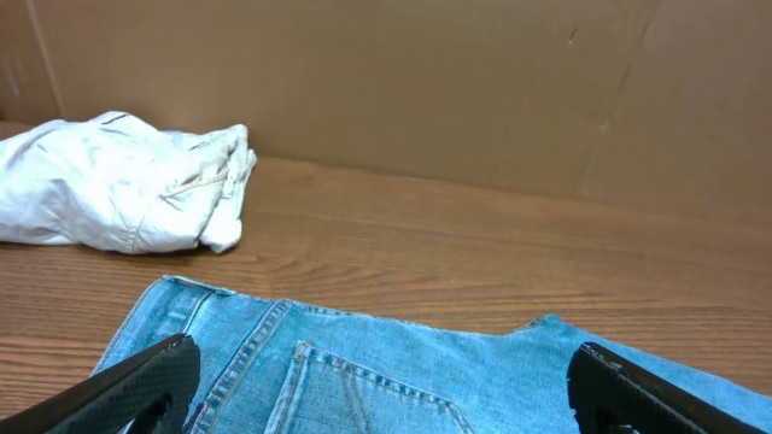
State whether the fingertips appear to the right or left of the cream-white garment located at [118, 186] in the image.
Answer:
right
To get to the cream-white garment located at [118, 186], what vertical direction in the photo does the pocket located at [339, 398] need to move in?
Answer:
up
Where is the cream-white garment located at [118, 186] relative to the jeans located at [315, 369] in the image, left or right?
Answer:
left
